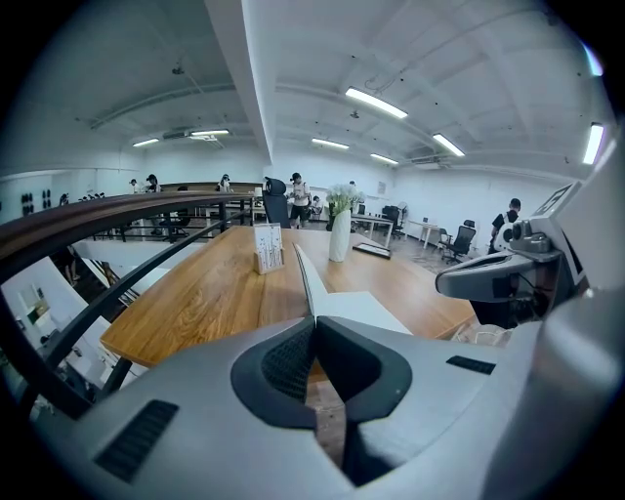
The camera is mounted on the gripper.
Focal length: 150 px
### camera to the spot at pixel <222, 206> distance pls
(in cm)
104.8 centimetres

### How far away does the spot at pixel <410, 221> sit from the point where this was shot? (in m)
4.855 metres

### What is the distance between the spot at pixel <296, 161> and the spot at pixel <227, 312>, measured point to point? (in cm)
580.9 centimetres

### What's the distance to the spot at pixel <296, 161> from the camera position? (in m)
5.007 metres

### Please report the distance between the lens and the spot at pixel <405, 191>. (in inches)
217.5 inches

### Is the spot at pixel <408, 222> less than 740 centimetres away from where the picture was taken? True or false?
true

